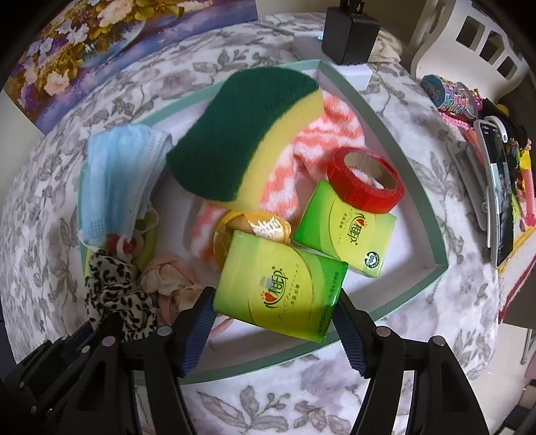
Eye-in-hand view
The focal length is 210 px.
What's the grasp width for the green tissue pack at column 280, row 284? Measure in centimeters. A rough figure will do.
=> roughly 6 cm
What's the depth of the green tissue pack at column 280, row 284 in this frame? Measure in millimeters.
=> Roughly 101 mm from the viewpoint.
